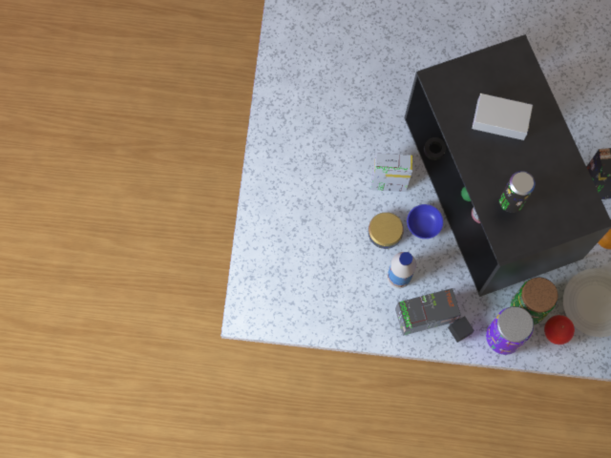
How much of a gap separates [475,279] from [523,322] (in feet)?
0.701

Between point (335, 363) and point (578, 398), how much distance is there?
72.2cm

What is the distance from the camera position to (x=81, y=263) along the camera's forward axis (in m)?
3.726

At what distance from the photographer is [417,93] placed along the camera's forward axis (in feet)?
9.560

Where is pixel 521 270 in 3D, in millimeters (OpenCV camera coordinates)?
(493, 95, 2813)

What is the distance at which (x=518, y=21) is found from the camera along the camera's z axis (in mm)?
3151

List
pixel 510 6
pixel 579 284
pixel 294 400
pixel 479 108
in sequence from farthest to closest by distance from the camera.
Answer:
pixel 294 400 > pixel 510 6 > pixel 579 284 > pixel 479 108

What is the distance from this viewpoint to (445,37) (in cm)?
313.4

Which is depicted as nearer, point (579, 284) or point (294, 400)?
point (579, 284)

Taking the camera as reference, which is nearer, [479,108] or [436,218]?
[479,108]

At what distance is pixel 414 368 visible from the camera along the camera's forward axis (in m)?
3.655

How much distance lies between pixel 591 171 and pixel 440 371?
96.2cm

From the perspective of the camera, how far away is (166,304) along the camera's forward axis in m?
3.695

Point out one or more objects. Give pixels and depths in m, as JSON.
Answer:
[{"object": "box", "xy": [391, 172], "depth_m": 2.880}, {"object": "can", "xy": [516, 191], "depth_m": 2.578}]

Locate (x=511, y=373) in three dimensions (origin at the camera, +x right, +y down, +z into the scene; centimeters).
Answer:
(61.0, 42.9, 365.7)

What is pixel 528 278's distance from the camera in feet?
9.664

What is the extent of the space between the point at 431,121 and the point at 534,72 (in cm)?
34.4

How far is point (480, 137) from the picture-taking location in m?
2.752
